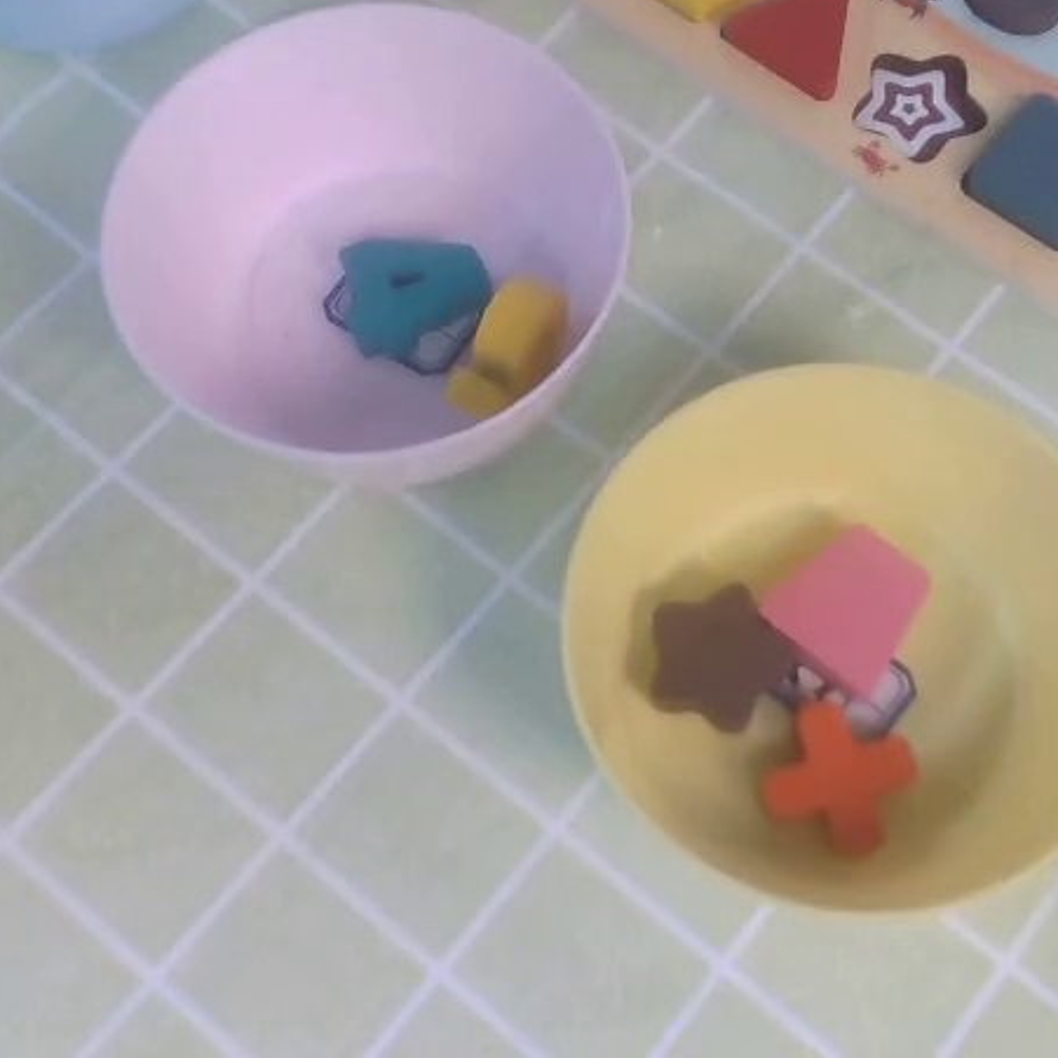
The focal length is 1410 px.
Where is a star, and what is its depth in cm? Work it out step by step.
Position in the image: (916, 106)
Edge pixels: (857, 107), (979, 107)
Span in pixels = 979 - 857 = 122 px
True span ≈ 3.3 cm
Depth = focal length × true span / span in pixels = 1410 × 3.3 / 122 = 38.1 cm
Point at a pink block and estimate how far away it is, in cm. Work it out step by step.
Position in the image: (848, 601)
Edge pixels: (807, 662), (891, 546)
Span in pixels = √((891 - 807)² + (662 - 546)²) = 143 px
True span ≈ 3.5 cm
Depth = focal length × true span / span in pixels = 1410 × 3.5 / 143 = 34.5 cm
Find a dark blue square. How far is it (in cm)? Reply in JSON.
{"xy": [1052, 167], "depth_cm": 37.8}
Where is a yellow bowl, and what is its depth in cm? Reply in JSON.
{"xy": [782, 458], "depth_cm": 33.8}
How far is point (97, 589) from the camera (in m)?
0.348
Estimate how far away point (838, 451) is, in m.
0.336
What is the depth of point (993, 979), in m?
0.314
